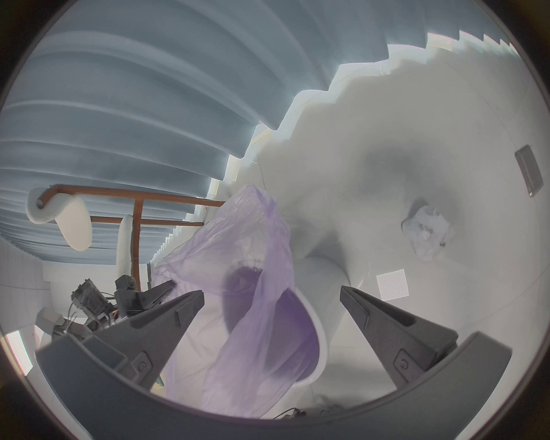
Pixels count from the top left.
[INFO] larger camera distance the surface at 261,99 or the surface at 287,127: The surface at 287,127.
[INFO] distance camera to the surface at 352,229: 34.7 cm.
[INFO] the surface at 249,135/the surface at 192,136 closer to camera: The surface at 192,136.
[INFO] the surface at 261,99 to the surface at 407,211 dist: 51.4 cm.
